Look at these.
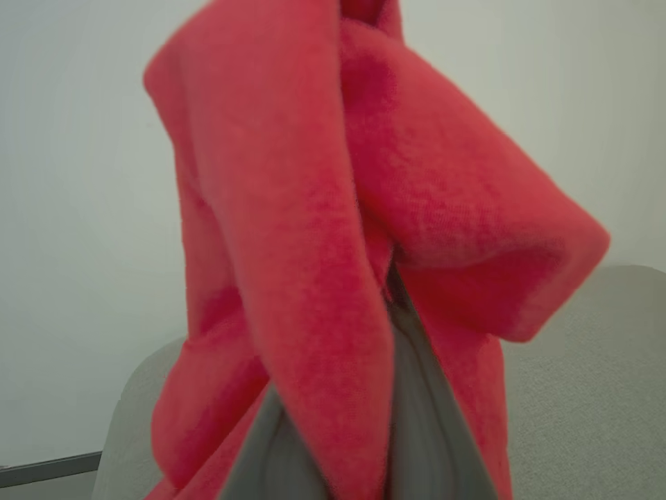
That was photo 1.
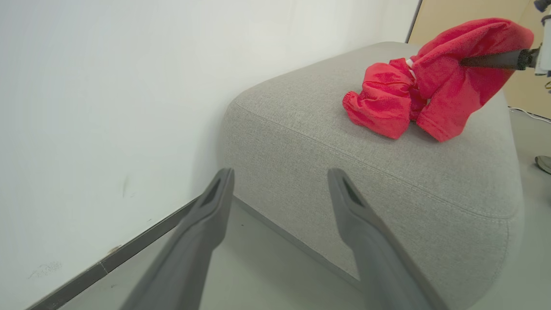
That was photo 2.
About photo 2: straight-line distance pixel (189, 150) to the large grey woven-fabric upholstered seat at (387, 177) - 40.0 cm.
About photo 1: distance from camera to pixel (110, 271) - 44.3 cm.
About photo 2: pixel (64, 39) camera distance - 27.7 cm.
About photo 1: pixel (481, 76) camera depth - 39.7 cm.
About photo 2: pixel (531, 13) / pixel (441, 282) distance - 166.4 cm.
